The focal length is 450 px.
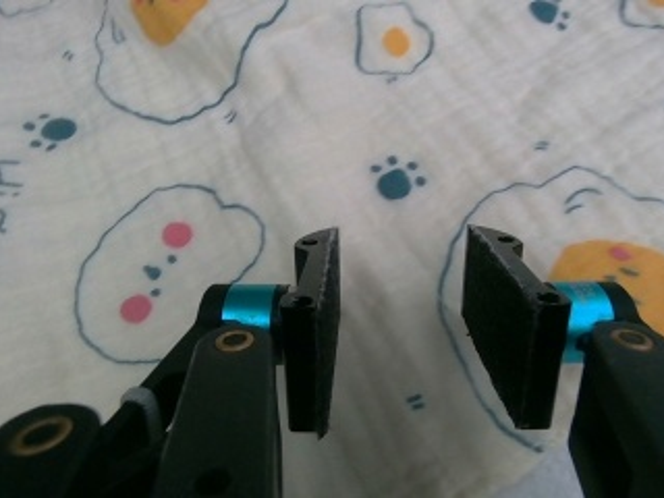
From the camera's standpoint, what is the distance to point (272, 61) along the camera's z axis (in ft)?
0.519

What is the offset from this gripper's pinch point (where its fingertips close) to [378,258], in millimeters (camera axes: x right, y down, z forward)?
(-2, -4, 10)

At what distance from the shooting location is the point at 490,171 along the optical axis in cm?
12.9

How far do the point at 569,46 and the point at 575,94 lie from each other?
0.83 inches

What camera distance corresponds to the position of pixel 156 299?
124 millimetres

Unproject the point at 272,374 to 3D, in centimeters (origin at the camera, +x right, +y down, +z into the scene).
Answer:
(-0.8, 1.7, 6.2)

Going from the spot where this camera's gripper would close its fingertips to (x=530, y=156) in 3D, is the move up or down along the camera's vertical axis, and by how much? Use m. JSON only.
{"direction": "up", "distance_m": 0.034}

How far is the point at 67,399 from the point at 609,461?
0.118 meters

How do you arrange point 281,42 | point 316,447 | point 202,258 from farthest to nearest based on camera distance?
point 281,42, point 202,258, point 316,447

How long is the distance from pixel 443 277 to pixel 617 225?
0.164ft

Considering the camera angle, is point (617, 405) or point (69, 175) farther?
point (69, 175)

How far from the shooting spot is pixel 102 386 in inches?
4.56

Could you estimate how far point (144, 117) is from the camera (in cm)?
15.4

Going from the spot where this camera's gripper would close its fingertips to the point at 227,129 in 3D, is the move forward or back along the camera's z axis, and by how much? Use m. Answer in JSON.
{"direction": "forward", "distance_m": 0.036}

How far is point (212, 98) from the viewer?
15.4cm

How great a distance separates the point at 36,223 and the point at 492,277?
0.438 feet

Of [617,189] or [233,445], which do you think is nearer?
[233,445]

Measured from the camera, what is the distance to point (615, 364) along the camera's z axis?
58 millimetres

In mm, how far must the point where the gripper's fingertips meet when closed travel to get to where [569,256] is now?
48

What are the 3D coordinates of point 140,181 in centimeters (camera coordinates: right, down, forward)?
(-5.9, -2.1, 14.2)

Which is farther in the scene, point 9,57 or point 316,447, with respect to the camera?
point 9,57

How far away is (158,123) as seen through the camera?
0.498 feet

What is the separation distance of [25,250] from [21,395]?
0.140ft

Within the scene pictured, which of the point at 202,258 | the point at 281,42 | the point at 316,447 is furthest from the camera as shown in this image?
the point at 281,42

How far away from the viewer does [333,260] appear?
3.55 inches

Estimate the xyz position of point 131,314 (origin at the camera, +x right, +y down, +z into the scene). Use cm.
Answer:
(-5.3, 1.7, 12.3)

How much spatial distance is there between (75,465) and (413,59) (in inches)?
5.72
